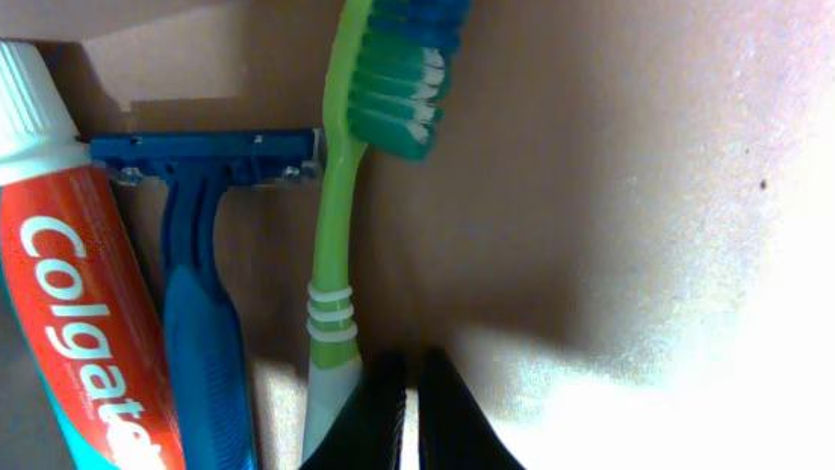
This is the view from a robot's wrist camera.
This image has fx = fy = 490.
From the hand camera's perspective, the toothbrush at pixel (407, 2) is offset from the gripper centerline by 6.6cm up.
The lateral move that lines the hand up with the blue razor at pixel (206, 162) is 3.2cm left.
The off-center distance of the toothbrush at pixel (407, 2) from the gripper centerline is 0.2cm right.
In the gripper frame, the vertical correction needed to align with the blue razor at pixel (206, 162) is 4.1cm up.
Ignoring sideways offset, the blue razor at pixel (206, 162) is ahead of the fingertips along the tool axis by 0.7cm.
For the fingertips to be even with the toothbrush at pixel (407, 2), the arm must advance 0.8cm.
